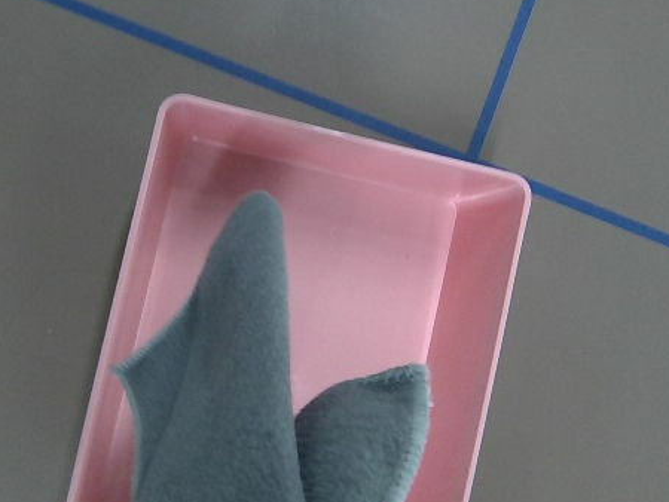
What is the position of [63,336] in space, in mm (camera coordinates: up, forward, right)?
(-63, 492, -198)

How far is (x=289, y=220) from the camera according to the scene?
0.515 metres

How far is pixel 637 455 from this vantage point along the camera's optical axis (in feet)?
1.878

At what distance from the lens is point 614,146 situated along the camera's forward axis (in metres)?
0.561

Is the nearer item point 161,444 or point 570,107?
point 161,444

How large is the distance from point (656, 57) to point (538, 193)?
0.483 ft

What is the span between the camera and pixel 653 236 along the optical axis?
57.0 cm

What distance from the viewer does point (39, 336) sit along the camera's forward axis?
1.603ft

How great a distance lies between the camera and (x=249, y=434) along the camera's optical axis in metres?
0.231

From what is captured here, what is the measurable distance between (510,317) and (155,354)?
307mm

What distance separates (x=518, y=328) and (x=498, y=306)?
0.113 metres

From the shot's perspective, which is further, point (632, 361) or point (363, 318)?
point (632, 361)

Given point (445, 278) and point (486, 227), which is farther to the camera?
point (445, 278)

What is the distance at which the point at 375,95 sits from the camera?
527mm

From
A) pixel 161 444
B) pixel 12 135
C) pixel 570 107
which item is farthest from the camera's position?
pixel 570 107

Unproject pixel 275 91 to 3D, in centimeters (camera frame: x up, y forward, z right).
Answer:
(12.1, 51.4, -4.4)

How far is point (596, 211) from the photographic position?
560 mm

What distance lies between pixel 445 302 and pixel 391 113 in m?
0.149

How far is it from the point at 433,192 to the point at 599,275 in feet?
0.497

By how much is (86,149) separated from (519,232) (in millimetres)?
308

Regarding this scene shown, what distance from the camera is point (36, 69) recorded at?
1.588ft

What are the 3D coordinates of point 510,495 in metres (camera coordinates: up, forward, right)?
(-0.192, 0.554, 0.137)

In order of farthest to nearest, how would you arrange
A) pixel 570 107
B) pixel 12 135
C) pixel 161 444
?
pixel 570 107, pixel 12 135, pixel 161 444
